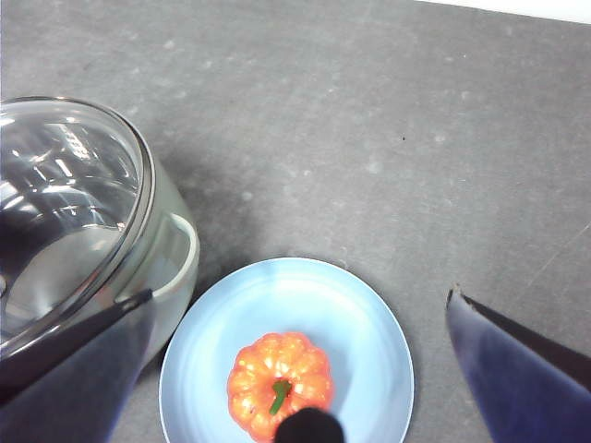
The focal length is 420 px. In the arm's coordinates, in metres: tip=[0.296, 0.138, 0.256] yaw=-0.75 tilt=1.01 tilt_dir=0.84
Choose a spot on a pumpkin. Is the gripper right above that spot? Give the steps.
Pumpkin: at (276, 370)
Where the gripper would land: (307, 422)
Gap right in the picture ≈ -0.022 m
Gap up in the picture ≈ 0.033 m
Picture right, in the arm's axes = (cos(yaw), sin(yaw)) = (cos(-0.75), sin(-0.75)) = (0.732, -0.682)
Picture up, in the arm's axes = (-sin(yaw), cos(yaw)) = (0.682, 0.732)
Move = gap right · picture right + gap up · picture up = -0.022 · (0.732, -0.682) + 0.033 · (0.682, 0.732) = (0.006, 0.039) m
New position = tip + move = (0.296, 0.138) + (0.006, 0.039) = (0.302, 0.177) m
Length of the move = √(0.006² + 0.039²) = 0.039 m
Lined up (within 0.02 m)? 0.039 ≥ 0.02, so no
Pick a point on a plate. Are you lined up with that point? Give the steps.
Plate: at (368, 341)
Where the gripper would land: (307, 422)
Gap right in the picture ≈ 0.052 m
Gap up in the picture ≈ 0.072 m
Picture right, in the arm's axes = (cos(yaw), sin(yaw)) = (cos(-0.75), sin(-0.75)) = (0.732, -0.682)
Picture up, in the arm's axes = (-sin(yaw), cos(yaw)) = (0.682, 0.732)
Move = gap right · picture right + gap up · picture up = 0.052 · (0.732, -0.682) + 0.072 · (0.682, 0.732) = (0.087, 0.017) m
New position = tip + move = (0.296, 0.138) + (0.087, 0.017) = (0.383, 0.155) m
Length of the move = √(0.087² + 0.017²) = 0.089 m
Lined up (within 0.02 m)? 0.089 ≥ 0.02, so no
